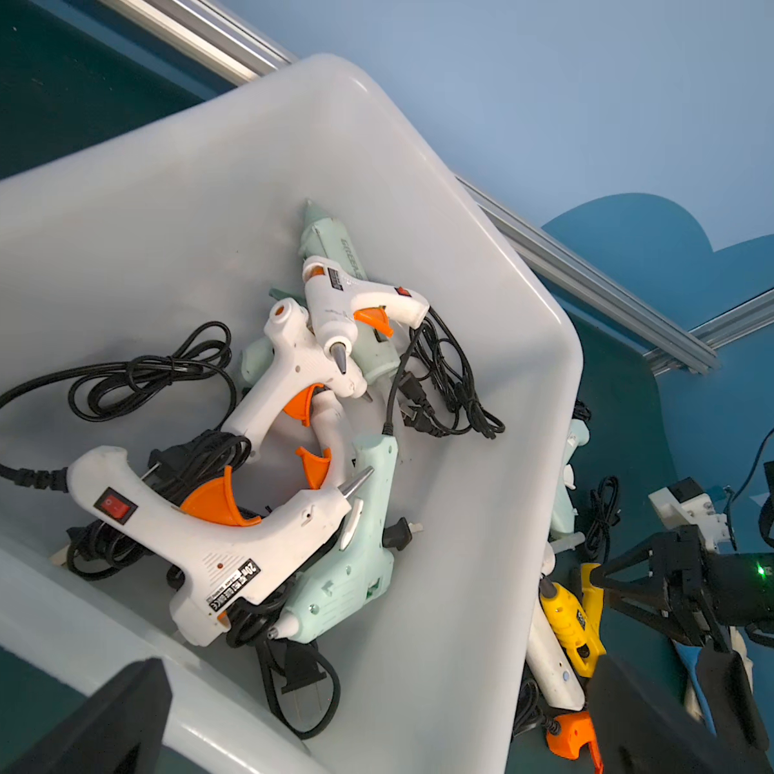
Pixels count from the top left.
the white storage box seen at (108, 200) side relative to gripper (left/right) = left
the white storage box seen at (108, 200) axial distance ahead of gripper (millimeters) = 148
